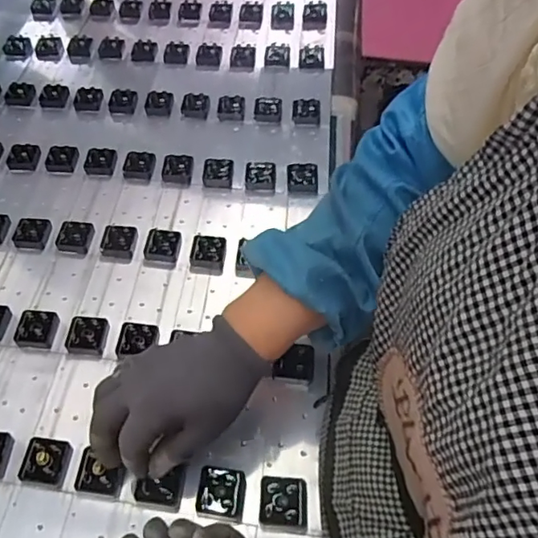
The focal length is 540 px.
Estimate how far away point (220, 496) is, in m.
0.41
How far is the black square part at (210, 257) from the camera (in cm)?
57.3
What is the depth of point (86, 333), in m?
0.51
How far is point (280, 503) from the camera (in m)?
0.41
